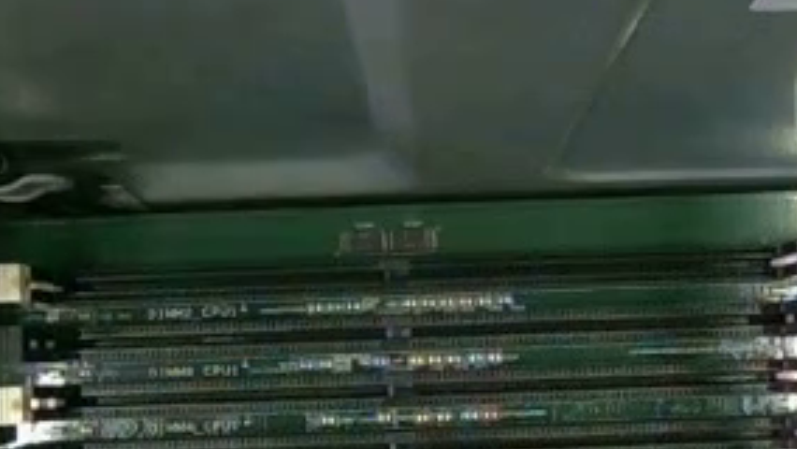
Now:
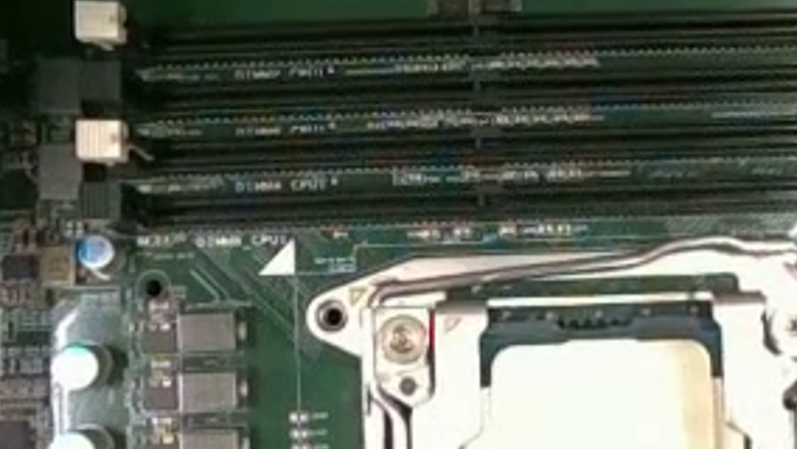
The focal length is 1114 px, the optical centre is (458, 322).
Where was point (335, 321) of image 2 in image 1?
out of view
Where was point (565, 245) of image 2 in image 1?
out of view
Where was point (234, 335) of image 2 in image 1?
out of view
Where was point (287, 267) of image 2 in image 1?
out of view
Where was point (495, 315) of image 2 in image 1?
out of view
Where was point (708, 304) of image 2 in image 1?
out of view
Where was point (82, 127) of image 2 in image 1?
out of view
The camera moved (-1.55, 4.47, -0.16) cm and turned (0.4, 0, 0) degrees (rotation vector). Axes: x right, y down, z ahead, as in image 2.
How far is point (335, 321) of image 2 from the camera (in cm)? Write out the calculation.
Match in image 1: out of view, so can't triangulate
Depth by eye: about 20.2 cm
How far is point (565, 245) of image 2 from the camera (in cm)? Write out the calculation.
Match in image 1: out of view, so can't triangulate
Depth by eye: about 20.0 cm
